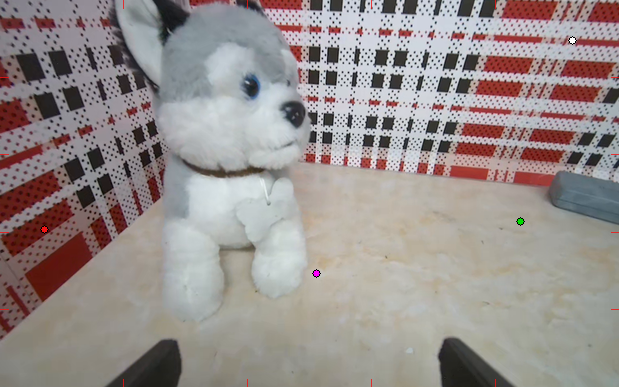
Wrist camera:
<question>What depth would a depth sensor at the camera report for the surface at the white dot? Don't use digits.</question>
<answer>Forty-one centimetres</answer>
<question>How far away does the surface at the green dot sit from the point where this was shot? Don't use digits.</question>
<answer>Thirty-seven centimetres</answer>
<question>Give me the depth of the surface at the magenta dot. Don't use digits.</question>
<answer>Twenty-eight centimetres</answer>
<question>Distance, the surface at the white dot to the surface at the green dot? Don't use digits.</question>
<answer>Twenty-seven centimetres</answer>
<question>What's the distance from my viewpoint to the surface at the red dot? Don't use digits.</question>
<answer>Twenty-nine centimetres</answer>
